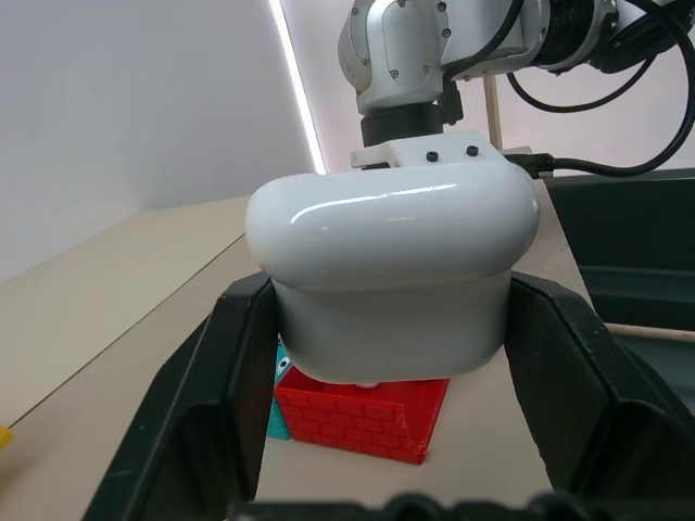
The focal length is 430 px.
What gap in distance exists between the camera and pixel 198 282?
454 mm

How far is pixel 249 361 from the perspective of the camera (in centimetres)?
7.0

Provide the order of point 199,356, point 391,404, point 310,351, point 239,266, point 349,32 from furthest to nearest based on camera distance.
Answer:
point 239,266 > point 349,32 > point 391,404 > point 310,351 > point 199,356

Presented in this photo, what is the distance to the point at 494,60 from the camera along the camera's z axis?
9.79 inches

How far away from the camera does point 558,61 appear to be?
28.7 cm

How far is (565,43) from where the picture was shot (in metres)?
0.277

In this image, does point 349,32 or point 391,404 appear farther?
point 349,32

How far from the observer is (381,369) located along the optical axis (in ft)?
0.311

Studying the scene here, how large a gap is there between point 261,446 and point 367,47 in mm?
213

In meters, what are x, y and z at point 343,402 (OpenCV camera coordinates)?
(-0.001, 0.062, 0.189)

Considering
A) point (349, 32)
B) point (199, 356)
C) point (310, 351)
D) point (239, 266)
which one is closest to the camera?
point (199, 356)

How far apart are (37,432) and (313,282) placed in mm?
296

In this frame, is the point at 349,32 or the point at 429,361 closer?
the point at 429,361

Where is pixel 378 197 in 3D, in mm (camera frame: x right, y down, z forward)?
(5, -11, 74)

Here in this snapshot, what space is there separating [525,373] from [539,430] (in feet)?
0.036

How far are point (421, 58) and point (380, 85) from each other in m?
0.026

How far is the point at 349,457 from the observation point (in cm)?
19.7

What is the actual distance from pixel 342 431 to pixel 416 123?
0.546 ft

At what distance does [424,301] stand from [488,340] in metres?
0.017

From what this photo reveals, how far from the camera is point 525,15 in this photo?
0.245 m

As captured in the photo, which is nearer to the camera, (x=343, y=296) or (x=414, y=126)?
(x=343, y=296)

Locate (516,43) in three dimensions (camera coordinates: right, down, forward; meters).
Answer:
(0.099, -0.128, 0.246)

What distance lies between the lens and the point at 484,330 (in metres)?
0.088
